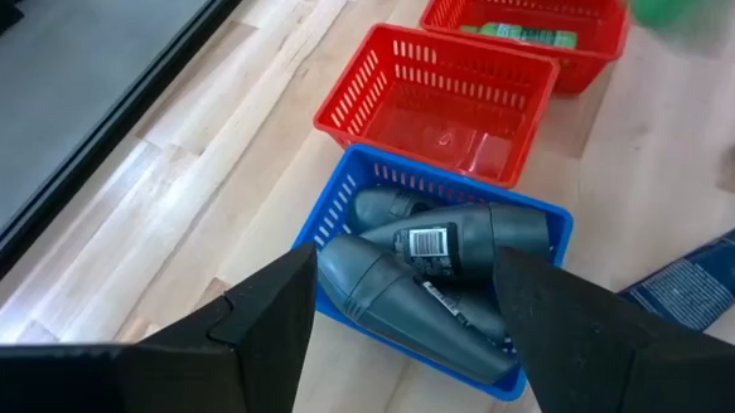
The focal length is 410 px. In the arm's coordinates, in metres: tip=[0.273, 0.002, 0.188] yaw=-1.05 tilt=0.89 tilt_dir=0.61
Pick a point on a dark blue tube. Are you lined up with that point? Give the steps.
Dark blue tube: at (691, 291)
Going straight down, the gripper lands at: (413, 343)
Gap right in the picture ≈ 0.175 m
Gap up in the picture ≈ 0.036 m
Picture right, in the arm's axes = (cos(yaw), sin(yaw)) = (cos(-1.05), sin(-1.05)) = (0.498, -0.867)
Picture up, in the arm's axes = (-sin(yaw), cos(yaw)) = (0.867, 0.498)
Move = gap right × picture right + gap up × picture up = 0.175 × (0.498, -0.867) + 0.036 × (0.867, 0.498) = (0.118, -0.134) m
Goal = tip + move = (0.273, 0.002) + (0.118, -0.134) = (0.391, -0.132) m
Distance to move = √(0.118² + (-0.134)²) = 0.179 m
Lined up (within 0.02 m)? 0.179 ≥ 0.02, so no
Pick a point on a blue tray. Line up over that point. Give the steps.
Blue tray: at (370, 166)
Going straight down, the gripper lands at: (413, 343)
Gap right in the picture ≈ -0.025 m
Gap up in the picture ≈ 0.126 m
Picture right, in the arm's axes = (cos(yaw), sin(yaw)) = (cos(-1.05), sin(-1.05)) = (0.498, -0.867)
Picture up, in the arm's axes = (-sin(yaw), cos(yaw)) = (0.867, 0.498)
Move = gap right × picture right + gap up × picture up = -0.025 × (0.498, -0.867) + 0.126 × (0.867, 0.498) = (0.097, 0.084) m
Goal = tip + move = (0.273, 0.002) + (0.097, 0.084) = (0.370, 0.086) m
Distance to move = √(0.097² + 0.084²) = 0.128 m
Lined up before the move (within 0.02 m)? 0.128 ≥ 0.02, so no
